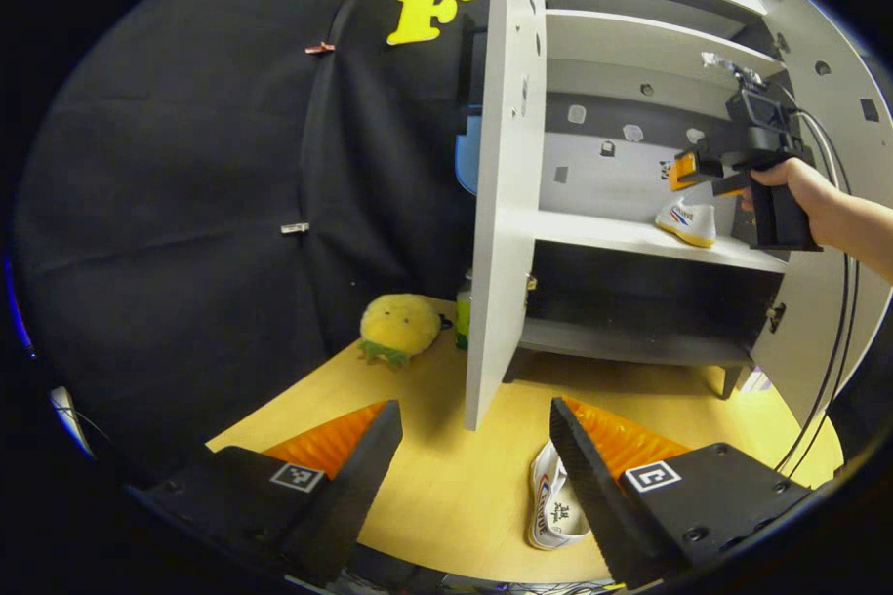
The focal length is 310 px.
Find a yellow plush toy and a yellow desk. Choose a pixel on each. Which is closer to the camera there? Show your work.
Yellow plush toy: pixel (401, 329), depth ≈ 55.0 cm
Yellow desk: pixel (436, 490), depth ≈ 28.5 cm
Depths: 28.5 < 55.0
Closer: yellow desk
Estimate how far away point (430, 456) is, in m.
0.346
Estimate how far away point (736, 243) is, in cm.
48.5
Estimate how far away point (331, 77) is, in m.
0.780
